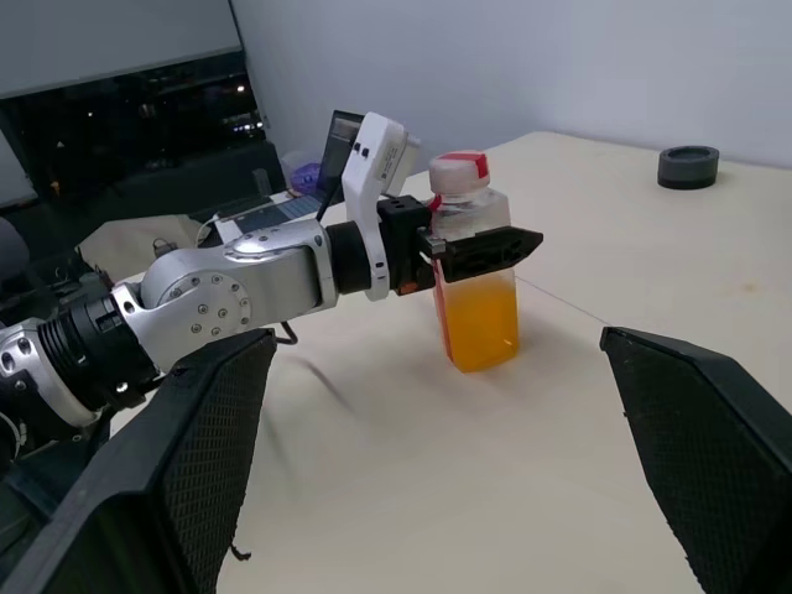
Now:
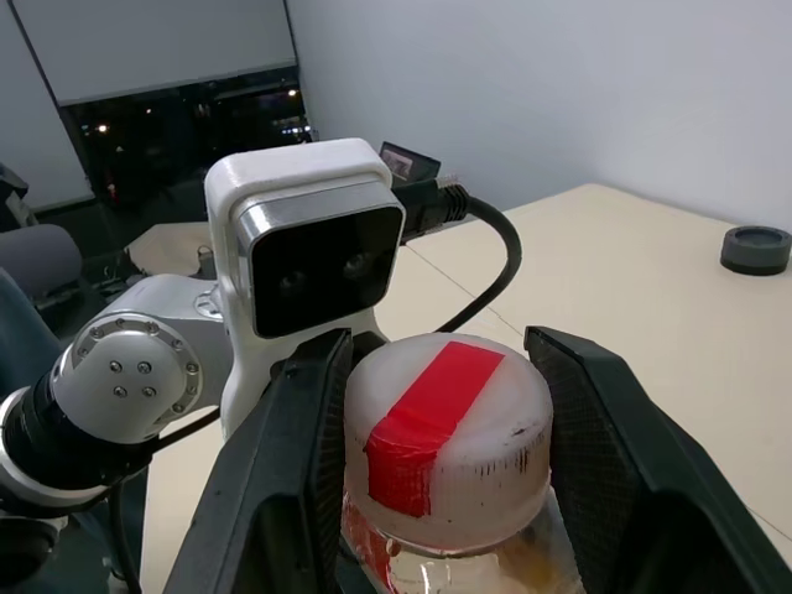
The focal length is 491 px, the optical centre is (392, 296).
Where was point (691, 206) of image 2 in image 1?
[629, 141]
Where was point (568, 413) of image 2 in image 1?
on the gripper
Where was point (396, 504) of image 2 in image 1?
moved
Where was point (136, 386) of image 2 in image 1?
moved
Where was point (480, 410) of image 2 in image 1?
moved
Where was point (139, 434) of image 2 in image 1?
moved
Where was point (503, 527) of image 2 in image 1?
moved
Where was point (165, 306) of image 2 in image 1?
moved
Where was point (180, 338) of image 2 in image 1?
moved
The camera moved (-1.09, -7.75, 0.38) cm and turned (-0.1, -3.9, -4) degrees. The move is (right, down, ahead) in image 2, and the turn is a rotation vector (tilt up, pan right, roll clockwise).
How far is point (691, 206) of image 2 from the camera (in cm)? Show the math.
Same point in image 1: (629, 141)
Lens distortion: small
Corrected for the turn = (629, 141) rotated by (0.1, 3.9, 4) degrees = (683, 153)
Shift in y = 153 - 206 = -53 px
Pixels from centre = 153 - 296 = -143 px
Depth = (focal length * move down - pixels from centre * move ahead) / shift = (491 * (-7.75) - (-143) * 0.38) / (-53) = (-3805.25 - (-54.34)) / (-53) = -3750.91 / (-53) = 70.8 cm
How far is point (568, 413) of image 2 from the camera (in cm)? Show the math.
Same point in image 1: it moves with the camera, so can't triangulate
Estimated depth: about 7.8 cm
